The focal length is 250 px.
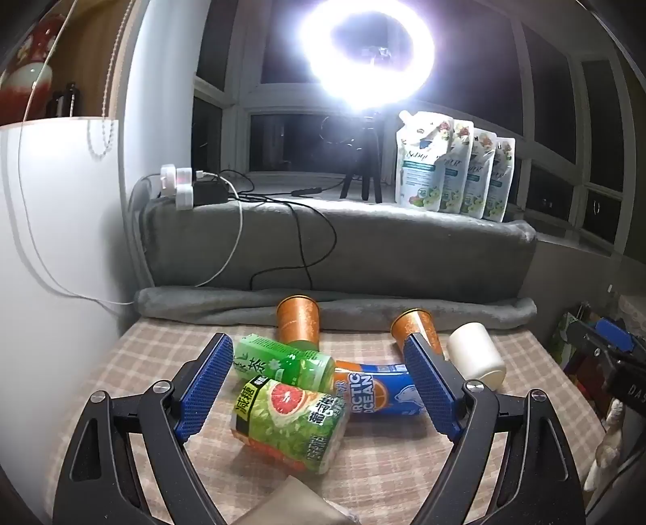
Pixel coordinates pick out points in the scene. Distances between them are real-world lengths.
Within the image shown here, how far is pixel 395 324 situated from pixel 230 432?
11.10 inches

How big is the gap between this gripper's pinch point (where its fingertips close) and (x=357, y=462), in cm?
19.2

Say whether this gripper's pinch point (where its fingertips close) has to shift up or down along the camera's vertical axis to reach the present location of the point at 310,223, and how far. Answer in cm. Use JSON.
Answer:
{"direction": "up", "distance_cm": 10.6}

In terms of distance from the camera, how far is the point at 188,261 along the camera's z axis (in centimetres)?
42.2

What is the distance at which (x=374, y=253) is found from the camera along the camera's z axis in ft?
1.353

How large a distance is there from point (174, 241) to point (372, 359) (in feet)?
1.321

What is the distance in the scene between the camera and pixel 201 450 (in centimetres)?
19.5

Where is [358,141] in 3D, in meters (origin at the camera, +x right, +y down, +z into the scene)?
(0.074, -0.237, 0.418)

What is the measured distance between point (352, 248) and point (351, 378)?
0.222 m

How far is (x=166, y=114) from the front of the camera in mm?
445

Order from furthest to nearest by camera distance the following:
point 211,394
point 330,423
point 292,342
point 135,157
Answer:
point 135,157
point 292,342
point 330,423
point 211,394

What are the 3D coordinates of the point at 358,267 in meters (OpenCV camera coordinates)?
(0.068, -0.001, 0.423)

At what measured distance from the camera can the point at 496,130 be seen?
93.0 cm

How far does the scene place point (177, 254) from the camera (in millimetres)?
417

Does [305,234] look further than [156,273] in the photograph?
No

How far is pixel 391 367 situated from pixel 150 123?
662 mm

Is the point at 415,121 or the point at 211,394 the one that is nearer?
the point at 211,394

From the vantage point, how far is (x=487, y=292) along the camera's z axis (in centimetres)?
44.4

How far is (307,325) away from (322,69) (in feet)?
1.489

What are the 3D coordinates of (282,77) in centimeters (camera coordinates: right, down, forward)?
(-16.8, -88.4, 88.9)

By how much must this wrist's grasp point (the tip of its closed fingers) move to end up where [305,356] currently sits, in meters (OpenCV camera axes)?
(-0.015, 0.067, 0.146)

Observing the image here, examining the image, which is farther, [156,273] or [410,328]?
[156,273]

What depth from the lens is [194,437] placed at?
0.209 m

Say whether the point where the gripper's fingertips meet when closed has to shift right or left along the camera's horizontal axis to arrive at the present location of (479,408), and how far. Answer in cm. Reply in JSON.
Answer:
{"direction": "right", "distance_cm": 5.0}

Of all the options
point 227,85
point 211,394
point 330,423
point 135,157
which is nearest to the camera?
point 211,394

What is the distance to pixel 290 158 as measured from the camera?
3.589 ft

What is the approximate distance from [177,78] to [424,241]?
72.3cm
